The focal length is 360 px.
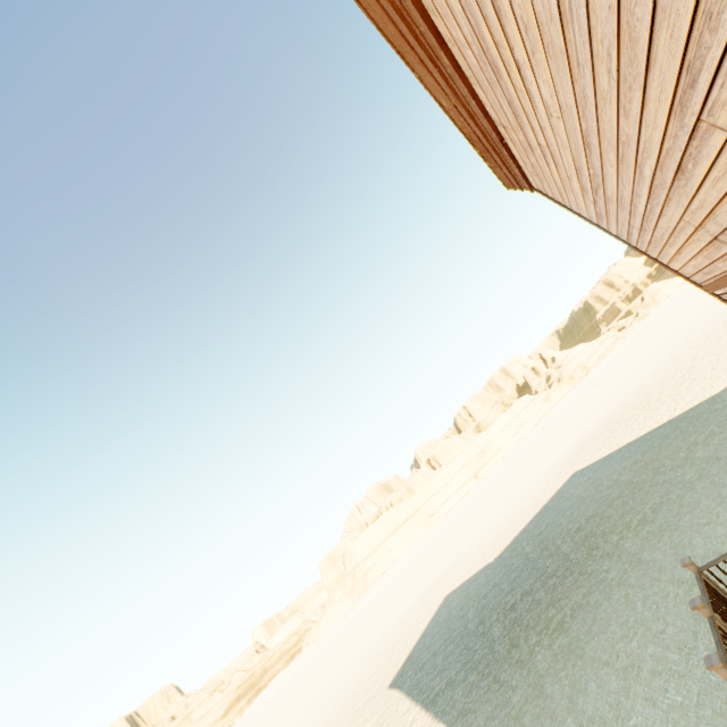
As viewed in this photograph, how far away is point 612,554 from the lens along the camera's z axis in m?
9.87

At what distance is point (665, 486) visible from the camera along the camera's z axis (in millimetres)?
10695

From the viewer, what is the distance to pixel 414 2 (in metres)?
2.65

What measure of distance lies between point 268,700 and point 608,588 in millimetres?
72152

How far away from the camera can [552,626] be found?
367 inches

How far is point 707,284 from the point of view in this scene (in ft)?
15.9

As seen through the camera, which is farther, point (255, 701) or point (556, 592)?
point (255, 701)

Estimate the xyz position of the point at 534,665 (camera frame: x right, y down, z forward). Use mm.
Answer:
(4031, 7111, 8570)

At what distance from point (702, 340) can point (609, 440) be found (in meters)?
9.45

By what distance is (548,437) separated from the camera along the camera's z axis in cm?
4788

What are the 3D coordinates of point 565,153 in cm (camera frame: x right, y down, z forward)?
(207, -216, 374)

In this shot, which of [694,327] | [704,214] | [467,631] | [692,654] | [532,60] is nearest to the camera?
[532,60]

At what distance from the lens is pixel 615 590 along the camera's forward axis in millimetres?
8461

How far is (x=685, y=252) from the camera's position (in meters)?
4.23

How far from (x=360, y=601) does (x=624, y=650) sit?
65734 millimetres

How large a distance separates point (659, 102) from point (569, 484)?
70.4 ft

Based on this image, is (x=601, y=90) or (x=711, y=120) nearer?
(x=711, y=120)

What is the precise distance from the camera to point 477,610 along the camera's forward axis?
1478 centimetres

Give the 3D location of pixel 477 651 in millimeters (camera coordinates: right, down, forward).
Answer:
(3653, 9215, 11633)

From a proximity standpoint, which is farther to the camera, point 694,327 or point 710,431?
point 694,327

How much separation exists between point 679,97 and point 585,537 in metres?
13.9

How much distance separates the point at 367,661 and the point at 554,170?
28741 millimetres

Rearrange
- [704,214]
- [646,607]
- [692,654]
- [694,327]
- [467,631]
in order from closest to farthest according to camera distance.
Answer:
[704,214]
[692,654]
[646,607]
[467,631]
[694,327]
